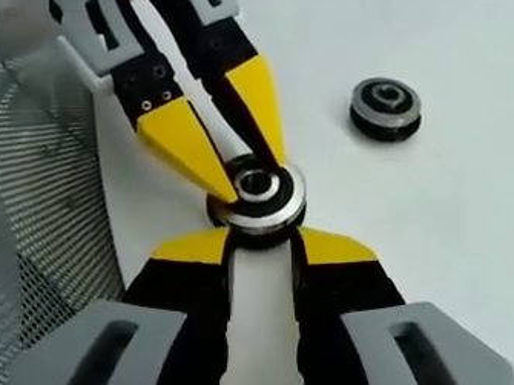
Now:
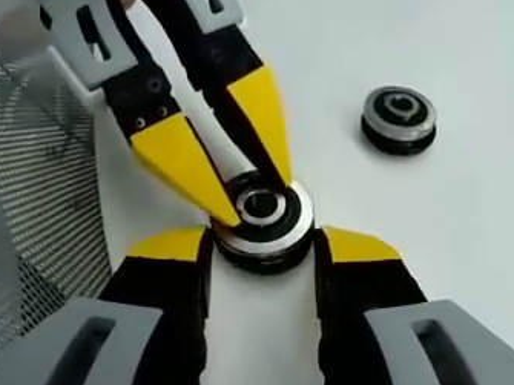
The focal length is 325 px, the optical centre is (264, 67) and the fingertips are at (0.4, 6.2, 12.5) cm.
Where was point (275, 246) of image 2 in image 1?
[269, 221]
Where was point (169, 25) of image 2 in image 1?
[170, 17]
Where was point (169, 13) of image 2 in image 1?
[170, 5]
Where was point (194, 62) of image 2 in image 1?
[193, 51]
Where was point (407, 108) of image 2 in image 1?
[393, 97]
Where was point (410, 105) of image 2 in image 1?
[396, 94]
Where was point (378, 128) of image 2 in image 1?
[365, 115]
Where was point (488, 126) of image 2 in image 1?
[471, 116]
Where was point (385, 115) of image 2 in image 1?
[373, 104]
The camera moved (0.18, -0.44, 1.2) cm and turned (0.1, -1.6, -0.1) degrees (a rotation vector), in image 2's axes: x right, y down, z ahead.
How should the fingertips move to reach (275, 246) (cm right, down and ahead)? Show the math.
Match in image 1: (269, 221)
Lens distortion: too large to triangulate
Depth ≈ 10.6 cm
Right of the camera ≈ 0.4 cm
Down from the camera ≈ 6.5 cm
From the fingertips = (right, down, depth) - fingertips = (0.4, 6.5, 10.6) - (0.4, 6.2, 12.5) = (0.0, 0.3, -1.9) cm
Between the fingers? yes
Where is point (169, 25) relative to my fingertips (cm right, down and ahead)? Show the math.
Match in image 1: (170, 17)
Lens distortion: small
Corrected for the turn = (170, 17) rotated by (-0.1, 1.6, 0.1) degrees = (180, 18)
Shift in x = 180 - 169 = 11 px
Pixels from centre = 180 - 264 = -84 px
Depth = (focal length · move right - pixels from centre · move ahead) / shift = (325 · 0.18 - (-84) · 1.2) / 11 = (58.5 - (-100.8)) / 11 = 159.3 / 11 = 14.5 cm
Right of the camera ≈ -4.4 cm
Down from the camera ≈ -1.9 cm
From the fingertips = (right, down, depth) - fingertips = (-4.4, -1.9, 14.5) - (0.4, 6.2, 12.5) = (-4.8, -8.1, 2.0) cm
Between the fingers? no
